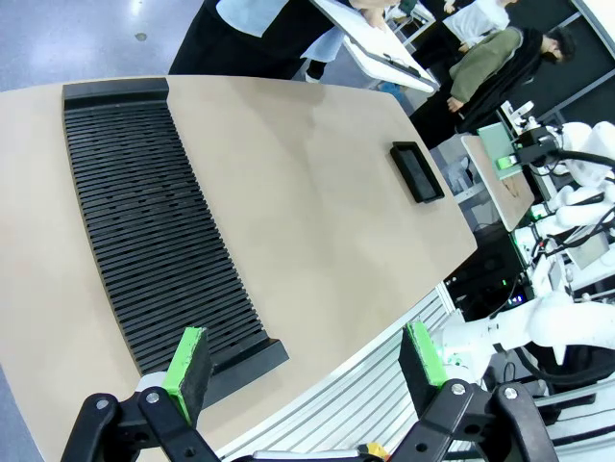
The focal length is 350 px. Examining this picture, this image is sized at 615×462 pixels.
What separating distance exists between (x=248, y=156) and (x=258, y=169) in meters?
0.032

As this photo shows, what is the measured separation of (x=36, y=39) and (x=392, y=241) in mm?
1971

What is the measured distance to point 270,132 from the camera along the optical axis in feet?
2.204

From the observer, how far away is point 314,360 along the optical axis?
52.4cm

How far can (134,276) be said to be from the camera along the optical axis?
391 millimetres

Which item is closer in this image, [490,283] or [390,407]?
[390,407]

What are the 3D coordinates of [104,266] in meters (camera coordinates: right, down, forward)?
(-0.245, 0.036, 0.371)

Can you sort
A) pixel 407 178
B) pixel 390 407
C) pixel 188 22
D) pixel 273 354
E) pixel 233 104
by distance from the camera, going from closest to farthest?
pixel 273 354 < pixel 233 104 < pixel 390 407 < pixel 407 178 < pixel 188 22

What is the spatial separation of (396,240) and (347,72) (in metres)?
2.372

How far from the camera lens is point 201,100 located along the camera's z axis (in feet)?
1.955

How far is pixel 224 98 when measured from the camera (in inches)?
24.86

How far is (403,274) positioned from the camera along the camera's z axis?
29.36 inches

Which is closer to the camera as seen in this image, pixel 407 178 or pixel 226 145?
pixel 226 145

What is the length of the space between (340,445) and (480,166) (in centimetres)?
171.1

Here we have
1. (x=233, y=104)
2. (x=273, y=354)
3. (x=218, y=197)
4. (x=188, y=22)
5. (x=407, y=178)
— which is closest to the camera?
(x=273, y=354)

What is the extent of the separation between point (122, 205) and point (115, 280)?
0.102 metres

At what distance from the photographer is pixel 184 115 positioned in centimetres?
55.8

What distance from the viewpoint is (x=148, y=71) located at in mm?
1597

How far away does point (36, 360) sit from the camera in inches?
11.36

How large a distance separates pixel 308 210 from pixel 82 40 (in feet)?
5.727

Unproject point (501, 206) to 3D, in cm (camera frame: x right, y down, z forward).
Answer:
(111.0, -17.0, 178.2)

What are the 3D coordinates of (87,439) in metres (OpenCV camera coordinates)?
(-0.061, 0.057, 0.072)

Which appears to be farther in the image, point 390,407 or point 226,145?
point 390,407
